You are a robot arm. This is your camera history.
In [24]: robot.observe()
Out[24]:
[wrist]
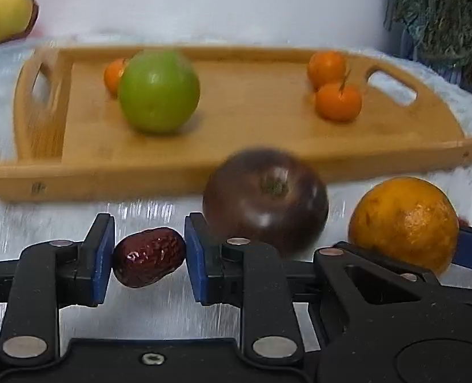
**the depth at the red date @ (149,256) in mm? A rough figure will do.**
134 mm.

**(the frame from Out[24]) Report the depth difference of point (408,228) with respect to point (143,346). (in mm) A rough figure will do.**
99 mm.

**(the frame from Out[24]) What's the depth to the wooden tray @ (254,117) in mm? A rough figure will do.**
349 mm.

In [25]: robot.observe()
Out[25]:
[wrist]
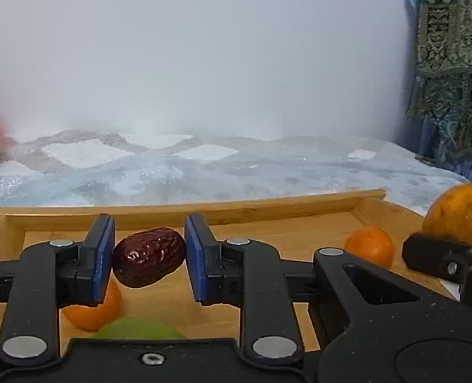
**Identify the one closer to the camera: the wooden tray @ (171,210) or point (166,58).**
The wooden tray @ (171,210).

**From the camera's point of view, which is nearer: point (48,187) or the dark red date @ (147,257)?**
The dark red date @ (147,257).

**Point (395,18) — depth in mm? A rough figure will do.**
694 mm.

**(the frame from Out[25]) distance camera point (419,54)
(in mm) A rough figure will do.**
689 mm.

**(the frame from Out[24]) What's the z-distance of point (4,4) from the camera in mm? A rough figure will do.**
441 mm.

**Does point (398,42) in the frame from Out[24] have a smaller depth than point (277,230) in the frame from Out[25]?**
No.

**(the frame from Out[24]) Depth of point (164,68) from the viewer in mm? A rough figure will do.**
274 mm.

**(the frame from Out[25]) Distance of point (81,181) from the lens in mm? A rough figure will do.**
412 mm.

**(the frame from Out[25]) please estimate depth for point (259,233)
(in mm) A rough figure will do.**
364 mm.

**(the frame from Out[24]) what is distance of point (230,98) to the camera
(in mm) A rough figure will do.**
379 mm.

